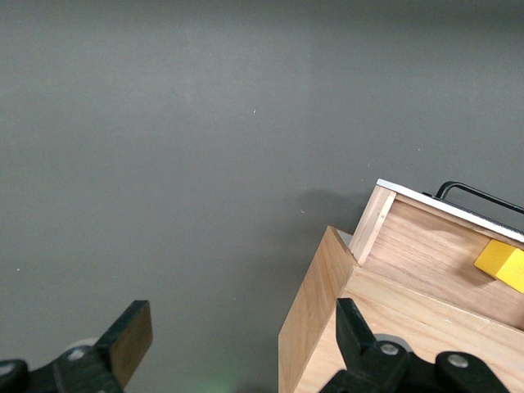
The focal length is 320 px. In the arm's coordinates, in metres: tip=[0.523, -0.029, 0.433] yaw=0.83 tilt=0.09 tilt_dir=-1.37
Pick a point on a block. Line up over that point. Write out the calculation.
Block: at (501, 259)
Going straight down, the gripper lands at: (271, 196)
Offset right in the picture ≈ 0.317 m
Offset up in the picture ≈ -0.065 m
Picture right, in the arm's axes = (cos(yaw), sin(yaw)) = (cos(0.83), sin(0.83)) = (0.675, 0.738)
Picture up, in the arm's axes = (-sin(yaw), cos(yaw)) = (-0.738, 0.675)
Move = offset right * picture right + offset up * picture up = 0.317 * (0.675, 0.738) + (-0.065) * (-0.738, 0.675) = (0.262, 0.190) m
Goal = tip + move = (0.523, -0.029) + (0.262, 0.190) = (0.785, 0.161) m
Distance to move = sqrt(0.262^2 + 0.190^2) = 0.324 m
Lined up before the move (within 0.02 m)? 0.324 >= 0.02, so no
